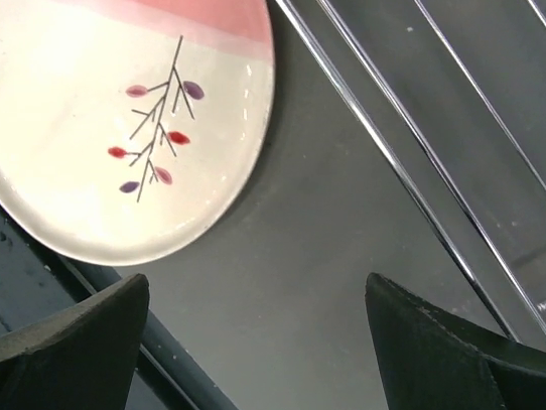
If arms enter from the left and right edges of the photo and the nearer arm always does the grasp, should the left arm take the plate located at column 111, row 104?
Yes.
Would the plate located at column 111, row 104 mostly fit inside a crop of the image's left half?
Yes.
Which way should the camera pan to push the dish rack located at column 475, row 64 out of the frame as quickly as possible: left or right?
Left.
